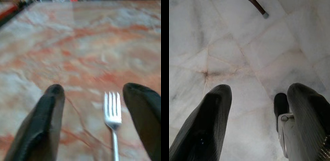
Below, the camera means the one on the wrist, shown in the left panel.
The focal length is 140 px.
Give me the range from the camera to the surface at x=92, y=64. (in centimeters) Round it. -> about 30 cm
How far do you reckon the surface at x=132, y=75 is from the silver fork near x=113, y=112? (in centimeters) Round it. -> about 10 cm
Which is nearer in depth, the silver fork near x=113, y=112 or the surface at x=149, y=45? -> the silver fork near x=113, y=112
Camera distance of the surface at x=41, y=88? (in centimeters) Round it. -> about 25 cm
